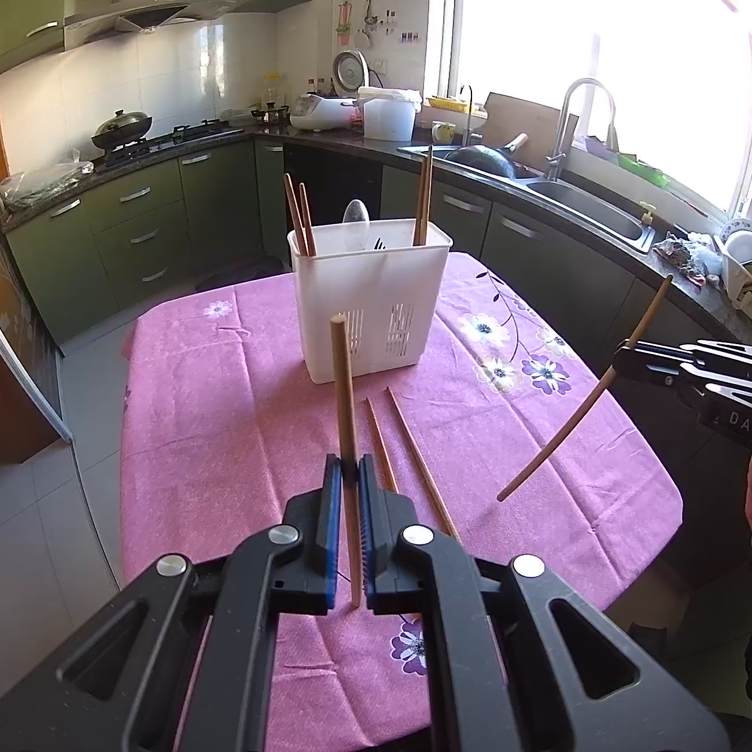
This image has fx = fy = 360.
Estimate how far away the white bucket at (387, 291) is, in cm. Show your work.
True span ≈ 13.6 cm
Edges: (297, 307), (439, 289)
Apparent span = √((439 − 297)² + (307 − 289)²) = 143 px
Distance = focal length × true span / apparent span = 360 × 13.6 / 143 = 34.2 cm
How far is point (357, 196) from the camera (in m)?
1.147
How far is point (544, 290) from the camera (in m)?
0.777
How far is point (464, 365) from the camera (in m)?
0.415
